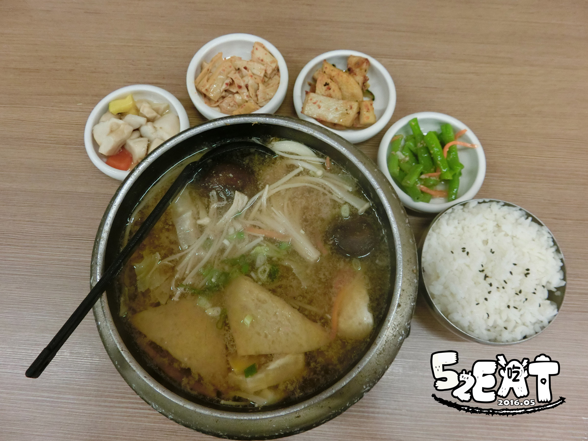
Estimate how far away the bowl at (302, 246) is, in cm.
33.3
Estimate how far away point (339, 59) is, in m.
0.390
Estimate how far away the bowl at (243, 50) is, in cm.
40.9
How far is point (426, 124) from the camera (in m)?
0.372
